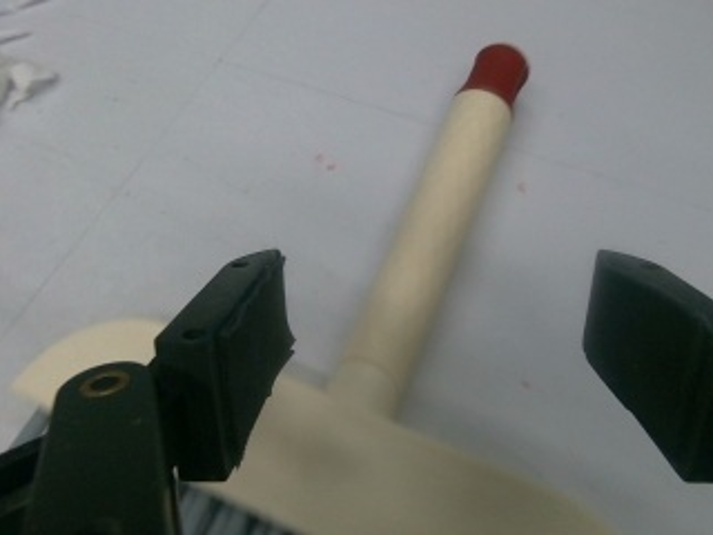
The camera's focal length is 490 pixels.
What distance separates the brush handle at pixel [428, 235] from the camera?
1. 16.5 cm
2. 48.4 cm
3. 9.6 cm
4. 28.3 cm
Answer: 1
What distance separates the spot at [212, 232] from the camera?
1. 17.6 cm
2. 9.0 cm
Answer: 1
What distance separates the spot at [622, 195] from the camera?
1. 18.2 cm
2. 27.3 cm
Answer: 1
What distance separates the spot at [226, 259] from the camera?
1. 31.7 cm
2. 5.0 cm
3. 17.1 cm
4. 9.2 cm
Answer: 3
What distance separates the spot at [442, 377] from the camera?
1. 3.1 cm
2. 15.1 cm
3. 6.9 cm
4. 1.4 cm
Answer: 2
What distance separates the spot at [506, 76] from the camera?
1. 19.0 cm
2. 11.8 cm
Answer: 1
